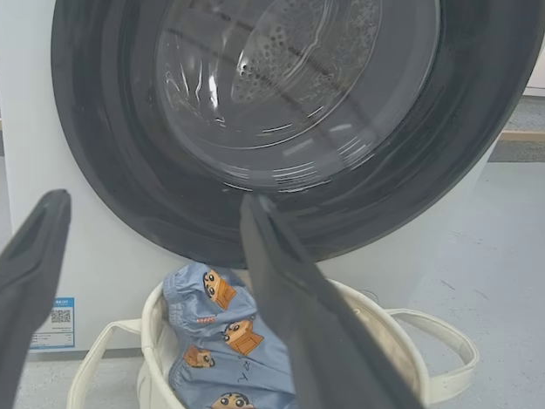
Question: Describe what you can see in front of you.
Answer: A white front-loading laundry machine with a dark round door stands on a pale floor. Below the door is a cream basket with handles, holding a blue cloth item with a cartoon print. Two dark gripper fingers reach in from the lower part of the view.

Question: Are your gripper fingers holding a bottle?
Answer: No, there is no bottle between the gripper fingers.

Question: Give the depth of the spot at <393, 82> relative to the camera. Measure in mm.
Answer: Close to 512 millimetres.

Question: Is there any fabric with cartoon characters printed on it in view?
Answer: Yes, there is.

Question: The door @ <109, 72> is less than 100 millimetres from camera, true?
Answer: Nope

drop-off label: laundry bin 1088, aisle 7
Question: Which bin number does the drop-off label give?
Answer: The label gives laundry bin 1088.

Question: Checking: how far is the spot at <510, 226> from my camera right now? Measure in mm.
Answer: It's about 1265 millimetres away.

